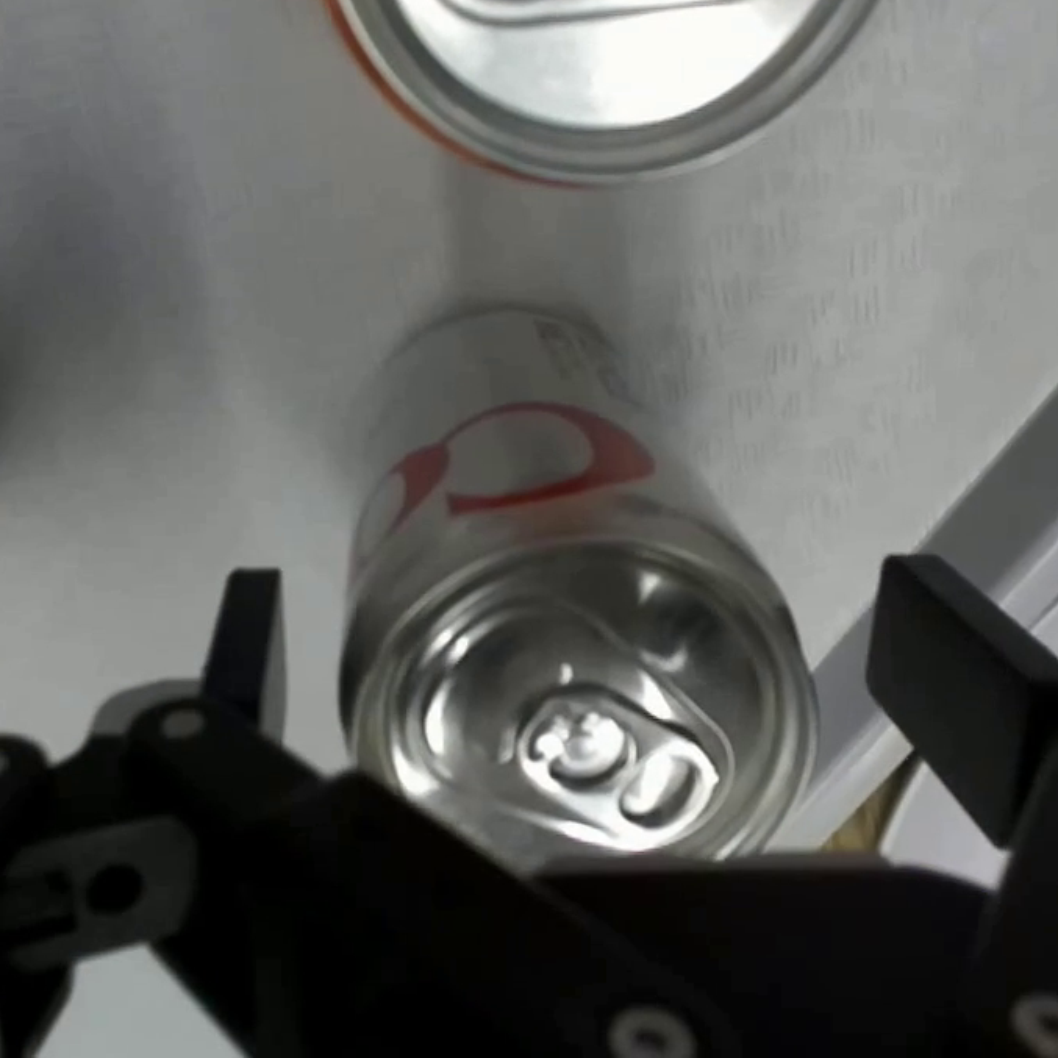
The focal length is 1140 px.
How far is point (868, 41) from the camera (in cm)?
20.0
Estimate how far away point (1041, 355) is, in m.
0.221
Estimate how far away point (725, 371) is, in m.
0.223
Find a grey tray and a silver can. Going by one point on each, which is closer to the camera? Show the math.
Grey tray: at (47, 130), depth ~ 20.7 cm
Silver can: at (588, 55), depth ~ 10.7 cm
Depths: 10.7 < 20.7
Closer: silver can
